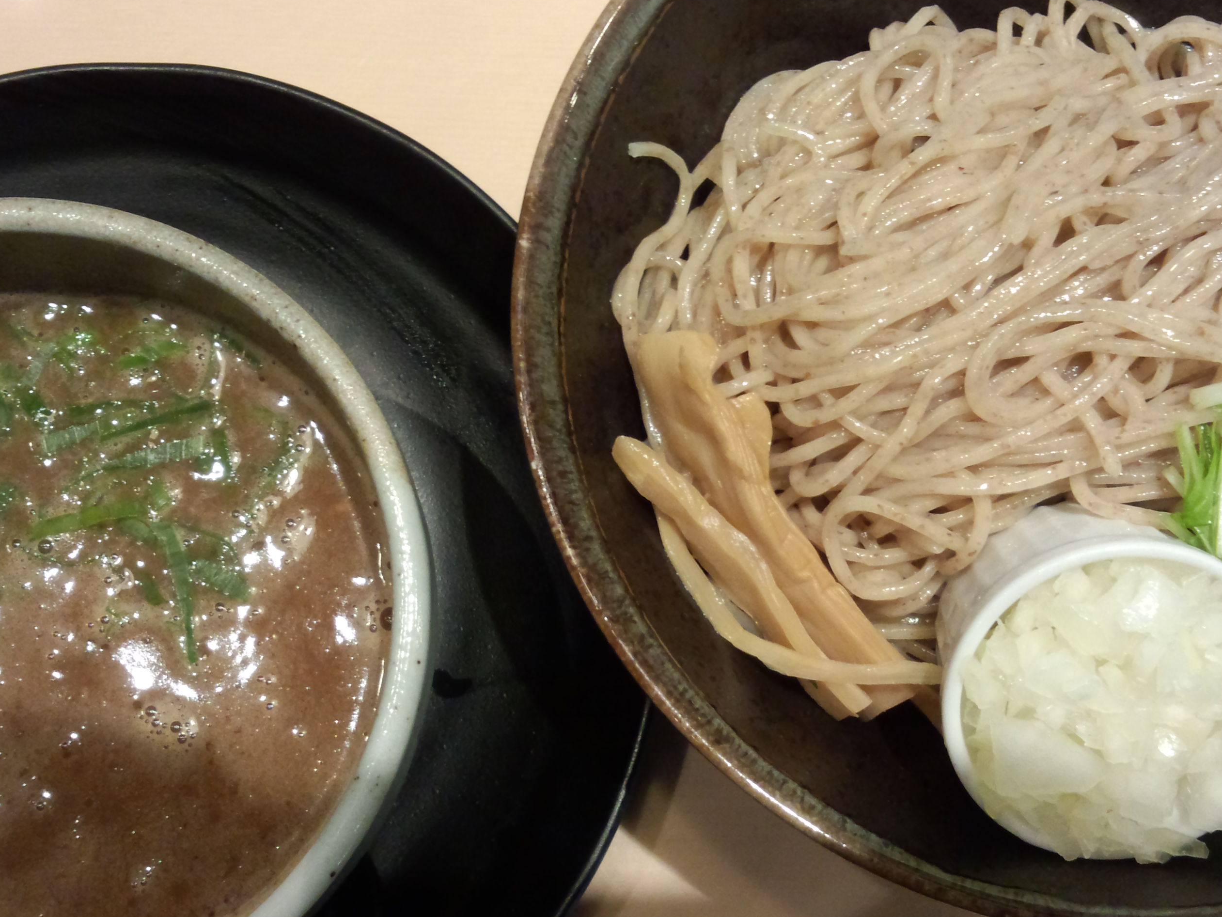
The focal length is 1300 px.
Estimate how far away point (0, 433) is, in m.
0.234
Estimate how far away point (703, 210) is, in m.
0.262
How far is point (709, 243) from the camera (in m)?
0.258
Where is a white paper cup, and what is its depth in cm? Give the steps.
Position in the image: (1044, 562)
Endpoints: (940, 650), (1216, 559)
Span in the image = sqrt((1216 - 940)**2 + (650 - 559)**2) = 291 px
Actual span ~ 5.1 cm
Depth = focal length * actual span / span in the image = 1300 * 5.1 / 291 = 22.8 cm
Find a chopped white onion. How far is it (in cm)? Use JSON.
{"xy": [1124, 710], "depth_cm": 21.2}
